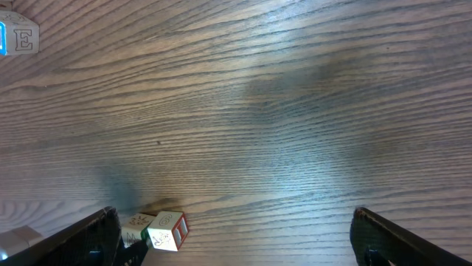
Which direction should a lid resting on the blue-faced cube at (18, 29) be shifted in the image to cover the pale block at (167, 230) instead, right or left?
right
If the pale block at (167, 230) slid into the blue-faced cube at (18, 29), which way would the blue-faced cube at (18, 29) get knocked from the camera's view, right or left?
left
